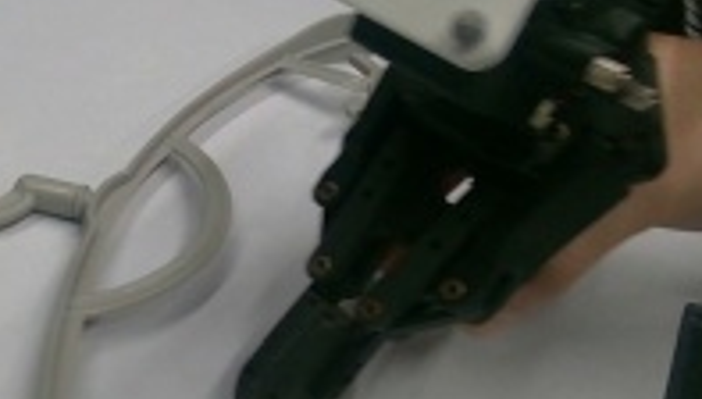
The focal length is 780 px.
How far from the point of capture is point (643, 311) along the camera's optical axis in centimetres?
33.2

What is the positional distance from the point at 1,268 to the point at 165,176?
0.089 meters

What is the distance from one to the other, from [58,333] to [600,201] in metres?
0.161

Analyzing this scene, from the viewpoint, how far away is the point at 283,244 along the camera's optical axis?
1.009ft

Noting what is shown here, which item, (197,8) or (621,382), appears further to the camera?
(197,8)

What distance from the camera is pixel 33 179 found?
0.946 feet

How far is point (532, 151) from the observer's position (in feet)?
0.639

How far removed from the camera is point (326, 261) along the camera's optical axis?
0.217 meters

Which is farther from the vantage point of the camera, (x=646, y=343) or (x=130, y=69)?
(x=130, y=69)

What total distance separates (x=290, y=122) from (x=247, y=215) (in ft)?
0.270

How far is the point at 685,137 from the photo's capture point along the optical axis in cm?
22.9

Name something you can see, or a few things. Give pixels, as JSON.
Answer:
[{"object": "hanger", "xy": [62, 386]}]

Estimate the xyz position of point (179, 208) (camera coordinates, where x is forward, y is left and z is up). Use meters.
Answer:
(0.309, 0.070, -0.003)

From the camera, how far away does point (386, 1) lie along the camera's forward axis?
6.51 inches

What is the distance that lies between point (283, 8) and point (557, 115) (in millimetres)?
335

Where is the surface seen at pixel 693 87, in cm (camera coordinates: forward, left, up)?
(23.3, -9.1, 2.9)

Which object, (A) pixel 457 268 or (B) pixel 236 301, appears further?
(B) pixel 236 301

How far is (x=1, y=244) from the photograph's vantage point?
0.265 meters
